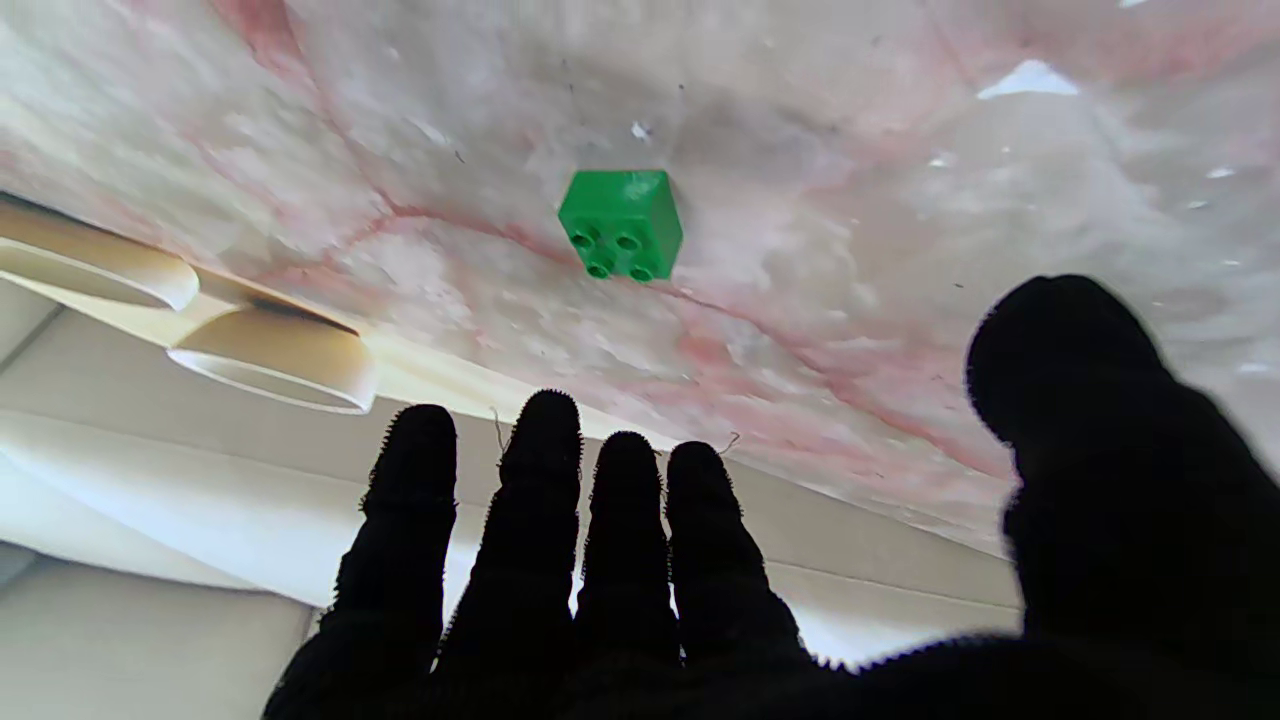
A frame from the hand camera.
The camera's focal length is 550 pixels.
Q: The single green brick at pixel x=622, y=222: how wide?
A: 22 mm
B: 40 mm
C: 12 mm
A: B
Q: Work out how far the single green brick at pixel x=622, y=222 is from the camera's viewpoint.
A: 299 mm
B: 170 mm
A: B
